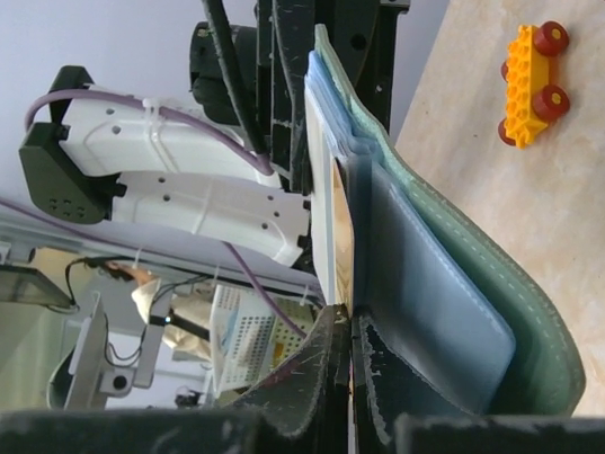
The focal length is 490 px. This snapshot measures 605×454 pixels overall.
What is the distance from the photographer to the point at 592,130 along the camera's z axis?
0.336 m

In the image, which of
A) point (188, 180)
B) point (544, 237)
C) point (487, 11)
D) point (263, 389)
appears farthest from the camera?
point (487, 11)

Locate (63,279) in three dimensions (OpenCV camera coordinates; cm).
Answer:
(-42.9, 9.7, 93.6)

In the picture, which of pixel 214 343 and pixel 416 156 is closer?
pixel 416 156

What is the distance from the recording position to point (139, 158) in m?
0.430

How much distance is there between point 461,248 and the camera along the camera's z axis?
0.339 ft

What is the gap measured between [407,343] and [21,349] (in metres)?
5.099

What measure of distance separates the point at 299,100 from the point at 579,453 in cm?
20.1

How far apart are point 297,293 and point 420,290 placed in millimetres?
873

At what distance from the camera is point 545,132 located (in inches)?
15.42

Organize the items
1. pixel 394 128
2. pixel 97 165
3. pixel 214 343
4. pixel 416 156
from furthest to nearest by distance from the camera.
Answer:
pixel 214 343
pixel 394 128
pixel 416 156
pixel 97 165

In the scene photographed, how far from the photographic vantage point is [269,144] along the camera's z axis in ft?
0.900

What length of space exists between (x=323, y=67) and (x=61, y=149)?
33.4cm

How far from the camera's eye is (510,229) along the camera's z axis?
16.17 inches

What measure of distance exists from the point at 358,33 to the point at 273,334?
851 mm

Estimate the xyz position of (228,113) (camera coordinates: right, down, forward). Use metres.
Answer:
(-0.052, -0.082, 0.366)

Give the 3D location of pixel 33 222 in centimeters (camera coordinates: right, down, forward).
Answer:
(-44.6, -0.6, 87.3)

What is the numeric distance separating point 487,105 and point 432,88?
19.3 centimetres

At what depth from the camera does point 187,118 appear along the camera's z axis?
0.409m

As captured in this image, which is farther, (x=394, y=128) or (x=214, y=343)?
(x=214, y=343)

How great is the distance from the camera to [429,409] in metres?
0.072

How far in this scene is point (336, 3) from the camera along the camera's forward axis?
23.1cm

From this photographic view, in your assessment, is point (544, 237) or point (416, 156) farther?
point (416, 156)
